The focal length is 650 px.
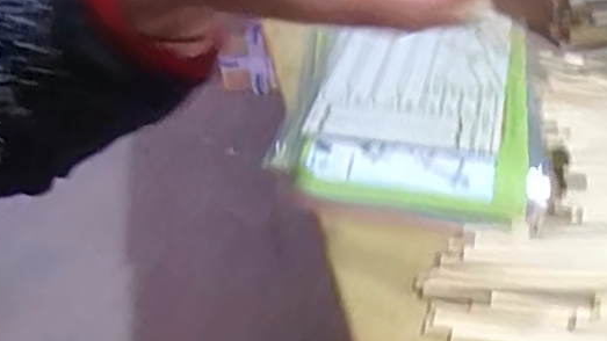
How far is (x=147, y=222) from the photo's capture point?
4.823 ft

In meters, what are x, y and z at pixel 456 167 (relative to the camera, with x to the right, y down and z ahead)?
(0.094, -0.002, 0.395)

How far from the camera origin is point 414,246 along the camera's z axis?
377mm

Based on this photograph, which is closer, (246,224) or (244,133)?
(246,224)

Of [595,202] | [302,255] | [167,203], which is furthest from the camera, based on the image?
[167,203]

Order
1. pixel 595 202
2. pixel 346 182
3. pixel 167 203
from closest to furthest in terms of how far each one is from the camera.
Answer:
pixel 595 202 < pixel 346 182 < pixel 167 203

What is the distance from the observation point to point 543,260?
351mm

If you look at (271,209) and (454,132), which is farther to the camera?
(271,209)

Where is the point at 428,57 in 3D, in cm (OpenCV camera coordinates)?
(9.8, -8.9, 50.0)

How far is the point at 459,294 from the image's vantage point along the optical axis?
0.347 metres

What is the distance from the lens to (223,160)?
1.573m

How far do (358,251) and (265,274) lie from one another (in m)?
0.975

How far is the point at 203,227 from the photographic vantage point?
1447mm

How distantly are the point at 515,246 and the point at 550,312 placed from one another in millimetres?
43

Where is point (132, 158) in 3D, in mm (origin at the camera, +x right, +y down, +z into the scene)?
(-413, -30, 1589)

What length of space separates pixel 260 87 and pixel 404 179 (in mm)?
1350

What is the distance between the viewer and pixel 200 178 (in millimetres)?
1546

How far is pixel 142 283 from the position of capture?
1346mm

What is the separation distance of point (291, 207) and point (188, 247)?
0.786ft

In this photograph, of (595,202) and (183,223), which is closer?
(595,202)

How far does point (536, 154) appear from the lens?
411 millimetres

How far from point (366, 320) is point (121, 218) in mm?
1212

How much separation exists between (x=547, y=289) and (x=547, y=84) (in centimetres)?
19.3
